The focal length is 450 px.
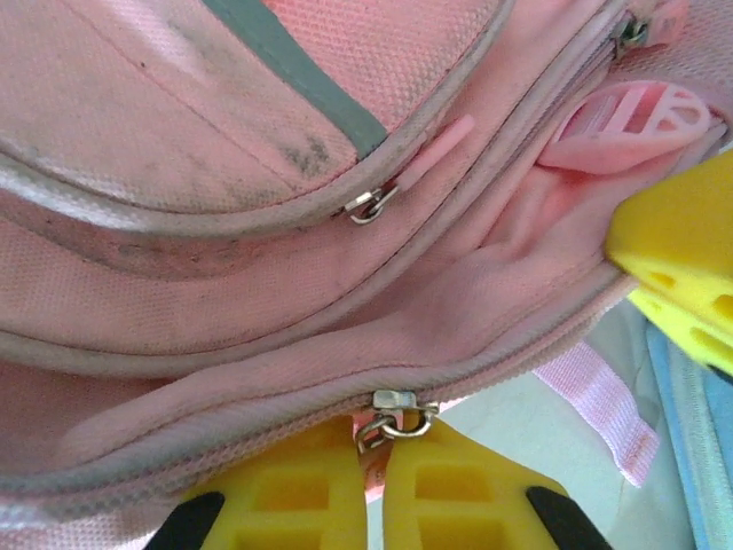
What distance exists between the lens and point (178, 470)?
68 mm

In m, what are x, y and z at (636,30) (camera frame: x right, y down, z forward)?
(0.076, -0.069, 0.126)

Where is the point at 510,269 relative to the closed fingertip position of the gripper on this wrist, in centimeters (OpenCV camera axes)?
(2.9, -3.6, 0.4)

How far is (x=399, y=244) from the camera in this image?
0.349 feet

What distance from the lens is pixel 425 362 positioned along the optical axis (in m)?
0.087

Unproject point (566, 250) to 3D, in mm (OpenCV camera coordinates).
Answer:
(44, -5, 99)

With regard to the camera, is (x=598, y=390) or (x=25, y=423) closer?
(x=25, y=423)

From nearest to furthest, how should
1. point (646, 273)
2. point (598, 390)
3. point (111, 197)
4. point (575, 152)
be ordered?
1. point (111, 197)
2. point (646, 273)
3. point (575, 152)
4. point (598, 390)

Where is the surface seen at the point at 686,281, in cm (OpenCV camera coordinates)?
(5.8, 0.1, 8.1)

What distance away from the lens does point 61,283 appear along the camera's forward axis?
0.250ft

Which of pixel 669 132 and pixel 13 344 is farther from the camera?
pixel 669 132

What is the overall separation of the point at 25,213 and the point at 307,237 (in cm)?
4.9

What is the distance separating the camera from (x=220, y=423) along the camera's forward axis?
0.235 feet

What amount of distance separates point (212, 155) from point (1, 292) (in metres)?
0.040

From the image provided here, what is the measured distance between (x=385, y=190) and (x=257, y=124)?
0.100 ft

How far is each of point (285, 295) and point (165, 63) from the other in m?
0.048

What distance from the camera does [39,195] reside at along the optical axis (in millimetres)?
65

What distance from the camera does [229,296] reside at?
0.091 m

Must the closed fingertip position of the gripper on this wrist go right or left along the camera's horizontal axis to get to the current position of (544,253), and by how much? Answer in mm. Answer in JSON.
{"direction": "right", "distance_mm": 38}

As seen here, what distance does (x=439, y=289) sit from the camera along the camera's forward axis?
10.1cm

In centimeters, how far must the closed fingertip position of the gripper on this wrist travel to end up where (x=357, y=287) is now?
3.4

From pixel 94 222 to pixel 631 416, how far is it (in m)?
0.220

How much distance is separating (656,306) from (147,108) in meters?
0.107

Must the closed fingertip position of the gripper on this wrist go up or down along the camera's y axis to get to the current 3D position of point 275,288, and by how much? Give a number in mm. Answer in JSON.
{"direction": "up", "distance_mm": 32}

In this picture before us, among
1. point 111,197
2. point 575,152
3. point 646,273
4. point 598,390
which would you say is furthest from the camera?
point 598,390

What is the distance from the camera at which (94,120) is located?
7.0 cm

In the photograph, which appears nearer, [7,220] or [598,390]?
[7,220]
